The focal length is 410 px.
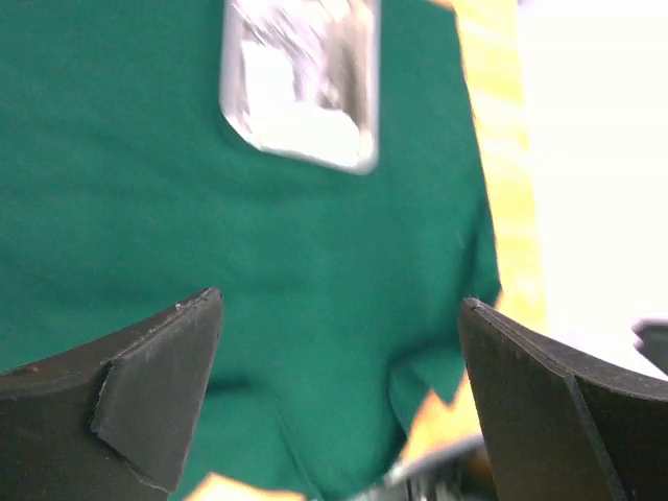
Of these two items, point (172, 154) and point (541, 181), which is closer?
point (172, 154)

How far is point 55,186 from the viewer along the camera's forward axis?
11.93 inches

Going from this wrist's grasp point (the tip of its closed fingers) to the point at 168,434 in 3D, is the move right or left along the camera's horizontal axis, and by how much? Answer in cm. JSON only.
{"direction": "left", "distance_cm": 4.4}

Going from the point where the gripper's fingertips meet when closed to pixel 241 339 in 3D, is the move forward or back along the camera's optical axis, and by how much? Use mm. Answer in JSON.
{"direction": "forward", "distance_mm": 223}

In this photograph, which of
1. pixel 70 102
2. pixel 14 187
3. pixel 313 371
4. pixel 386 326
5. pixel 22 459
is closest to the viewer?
pixel 22 459

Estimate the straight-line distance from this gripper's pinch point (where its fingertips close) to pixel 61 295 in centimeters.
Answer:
25.4

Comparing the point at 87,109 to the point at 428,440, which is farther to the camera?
the point at 428,440

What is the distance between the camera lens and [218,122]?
38.0cm

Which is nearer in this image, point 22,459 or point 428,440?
point 22,459

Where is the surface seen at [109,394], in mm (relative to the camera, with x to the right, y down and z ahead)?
(-45, 27, 78)

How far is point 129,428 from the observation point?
0.285 feet

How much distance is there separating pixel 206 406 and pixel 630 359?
64.6 cm

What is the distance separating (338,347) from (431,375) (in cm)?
13.9

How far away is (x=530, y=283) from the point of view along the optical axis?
2.136ft

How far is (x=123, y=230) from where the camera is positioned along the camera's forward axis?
326mm

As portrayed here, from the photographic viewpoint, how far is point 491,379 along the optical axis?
11.6 centimetres

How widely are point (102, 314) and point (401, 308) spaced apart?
0.309m

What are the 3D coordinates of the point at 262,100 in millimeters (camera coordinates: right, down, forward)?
(-77, -151, 400)

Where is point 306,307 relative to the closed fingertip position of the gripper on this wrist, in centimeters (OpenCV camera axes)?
(-3.4, 3.5, 26.5)

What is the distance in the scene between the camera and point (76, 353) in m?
0.087

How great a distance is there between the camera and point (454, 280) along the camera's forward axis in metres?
0.538

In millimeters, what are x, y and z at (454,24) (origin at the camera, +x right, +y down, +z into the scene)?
(170, -343, 602)

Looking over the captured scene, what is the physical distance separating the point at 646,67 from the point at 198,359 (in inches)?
30.12

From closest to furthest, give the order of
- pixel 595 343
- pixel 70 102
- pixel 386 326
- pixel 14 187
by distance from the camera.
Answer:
pixel 14 187 → pixel 70 102 → pixel 386 326 → pixel 595 343

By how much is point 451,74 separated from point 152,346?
599 millimetres

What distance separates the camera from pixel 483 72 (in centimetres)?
63.4

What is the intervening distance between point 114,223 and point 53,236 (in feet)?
0.136
